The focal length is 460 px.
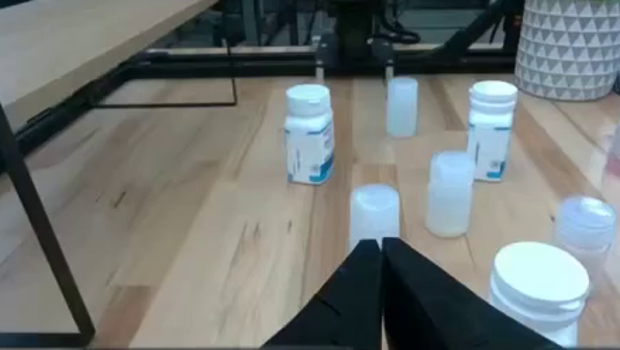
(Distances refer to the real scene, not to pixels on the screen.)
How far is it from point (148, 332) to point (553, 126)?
0.470 meters

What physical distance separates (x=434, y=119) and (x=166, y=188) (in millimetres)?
318

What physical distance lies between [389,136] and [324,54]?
0.797ft

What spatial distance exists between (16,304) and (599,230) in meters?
0.373

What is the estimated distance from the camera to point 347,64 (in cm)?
69.9

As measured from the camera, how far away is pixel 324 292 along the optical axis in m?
0.076

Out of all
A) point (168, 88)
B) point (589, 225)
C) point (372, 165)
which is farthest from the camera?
point (168, 88)

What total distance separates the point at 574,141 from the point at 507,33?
32.6cm

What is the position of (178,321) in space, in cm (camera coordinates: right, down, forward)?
(-8.2, 9.2, 29.0)

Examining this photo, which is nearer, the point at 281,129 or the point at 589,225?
the point at 589,225

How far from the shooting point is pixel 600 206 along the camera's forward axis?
0.266 metres

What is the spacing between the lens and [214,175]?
0.453 meters

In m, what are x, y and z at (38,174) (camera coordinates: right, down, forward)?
(-0.274, -0.001, 0.476)

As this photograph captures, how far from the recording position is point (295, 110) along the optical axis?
1.314 feet

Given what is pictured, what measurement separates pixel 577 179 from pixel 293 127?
26.7 cm

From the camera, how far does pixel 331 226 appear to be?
369 millimetres

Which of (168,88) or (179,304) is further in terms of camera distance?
(168,88)

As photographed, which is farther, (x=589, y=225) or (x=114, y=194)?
(x=114, y=194)

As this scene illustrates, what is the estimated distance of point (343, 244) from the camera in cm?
34.8

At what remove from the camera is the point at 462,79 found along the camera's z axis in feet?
2.211

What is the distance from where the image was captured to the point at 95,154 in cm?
51.0

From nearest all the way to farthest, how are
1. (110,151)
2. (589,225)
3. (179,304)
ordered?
(589,225)
(179,304)
(110,151)

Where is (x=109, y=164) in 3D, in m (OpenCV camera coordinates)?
(-0.208, -0.011, 0.487)
